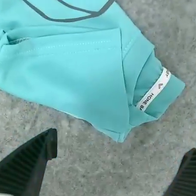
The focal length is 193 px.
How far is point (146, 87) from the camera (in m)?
0.195
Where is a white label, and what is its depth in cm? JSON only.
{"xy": [153, 90], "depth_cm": 19.3}
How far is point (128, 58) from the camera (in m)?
0.189
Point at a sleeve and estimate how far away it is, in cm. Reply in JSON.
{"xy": [70, 73], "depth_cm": 18.6}
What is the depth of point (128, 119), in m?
0.199
